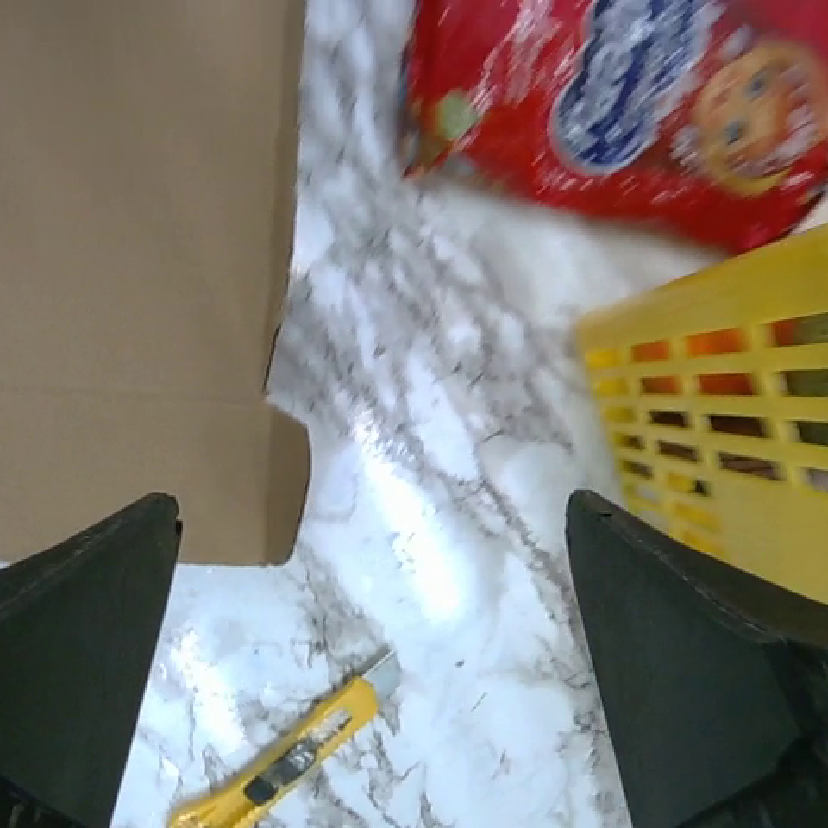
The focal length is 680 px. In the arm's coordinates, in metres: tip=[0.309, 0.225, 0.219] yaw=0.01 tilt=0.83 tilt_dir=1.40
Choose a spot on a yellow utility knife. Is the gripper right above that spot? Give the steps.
Yellow utility knife: at (242, 802)
Going straight down, the gripper lands at: (308, 435)
Error right in the image: about -0.038 m
Error up in the image: about -0.193 m
Image right, in the arm's axes = (cos(yaw), sin(yaw)) = (cos(0.01), sin(0.01)) = (1.000, 0.010)
Image up, in the arm's axes = (-sin(yaw), cos(yaw)) = (-0.010, 1.000)
Move = error right * image right + error up * image up = -0.038 * (1.000, 0.010) + (-0.193) * (-0.010, 1.000) = (-0.036, -0.193) m
Target = tip + move = (0.309, 0.225) + (-0.036, -0.193) = (0.273, 0.032) m
Length of the move = sqrt((-0.036)^2 + (-0.193)^2) = 0.196 m
Lined up (within 0.02 m)? 0.196 >= 0.02, so no
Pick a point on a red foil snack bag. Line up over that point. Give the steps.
Red foil snack bag: at (675, 112)
Going straight down, the gripper lands at: (308, 435)
Error right in the image: about 0.175 m
Error up in the image: about 0.156 m
Image right, in the arm's axes = (cos(yaw), sin(yaw)) = (cos(0.01), sin(0.01)) = (1.000, 0.010)
Image up, in the arm's axes = (-sin(yaw), cos(yaw)) = (-0.010, 1.000)
Move = error right * image right + error up * image up = 0.175 * (1.000, 0.010) + 0.156 * (-0.010, 1.000) = (0.173, 0.158) m
Target = tip + move = (0.309, 0.225) + (0.173, 0.158) = (0.482, 0.383) m
Length of the move = sqrt(0.173^2 + 0.158^2) = 0.234 m
Lined up before the move (within 0.02 m)? 0.234 >= 0.02, so no
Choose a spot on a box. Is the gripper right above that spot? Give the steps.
Box: at (69, 173)
Going straight down, the gripper lands at: (308, 435)
Error right in the image: about -0.092 m
Error up in the image: about 0.106 m
Image right, in the arm's axes = (cos(yaw), sin(yaw)) = (cos(0.01), sin(0.01)) = (1.000, 0.010)
Image up, in the arm's axes = (-sin(yaw), cos(yaw)) = (-0.010, 1.000)
Move = error right * image right + error up * image up = -0.092 * (1.000, 0.010) + 0.106 * (-0.010, 1.000) = (-0.093, 0.105) m
Target = tip + move = (0.309, 0.225) + (-0.093, 0.105) = (0.216, 0.330) m
Length of the move = sqrt((-0.093)^2 + 0.105^2) = 0.140 m
Lined up (within 0.02 m)? 0.140 >= 0.02, so no
